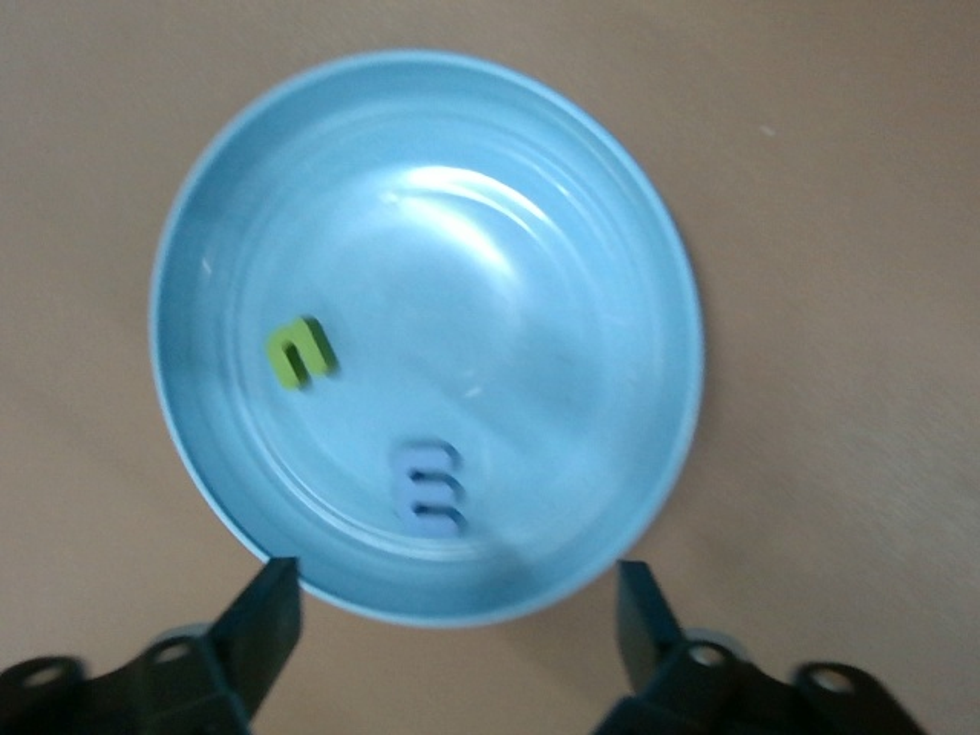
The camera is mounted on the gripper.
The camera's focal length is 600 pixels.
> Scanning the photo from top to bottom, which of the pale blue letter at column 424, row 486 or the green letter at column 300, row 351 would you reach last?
the pale blue letter
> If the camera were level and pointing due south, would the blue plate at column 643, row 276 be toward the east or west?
west
